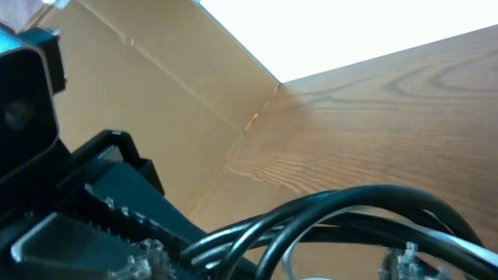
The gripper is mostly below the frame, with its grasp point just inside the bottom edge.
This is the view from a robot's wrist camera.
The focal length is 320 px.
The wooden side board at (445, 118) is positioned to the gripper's right.
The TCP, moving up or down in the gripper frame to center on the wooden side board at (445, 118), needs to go 5.5 cm down.
